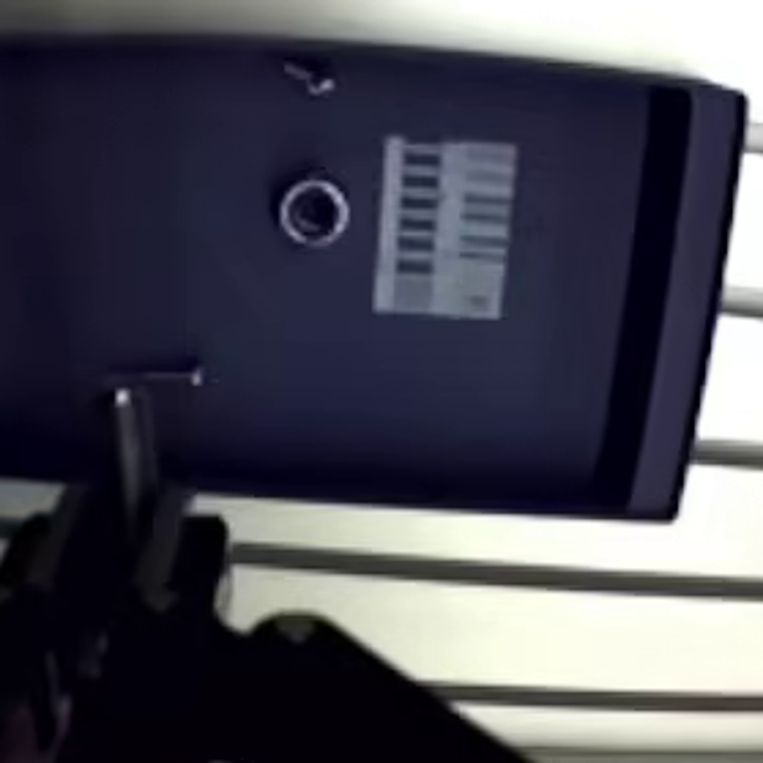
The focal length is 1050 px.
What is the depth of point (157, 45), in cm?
26.9
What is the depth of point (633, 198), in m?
0.281
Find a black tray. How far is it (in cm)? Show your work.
Pixel: (452, 348)
Endpoints: (316, 496), (348, 48)
Apparent size = √((348 − 316)² + (496 − 48)²) = 449 px
Actual size ≈ 12.9 cm
Distance from the camera = focal length × actual size ÷ apparent size = 1050 × 12.9 ÷ 449 = 30.2 cm
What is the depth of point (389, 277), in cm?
29.3
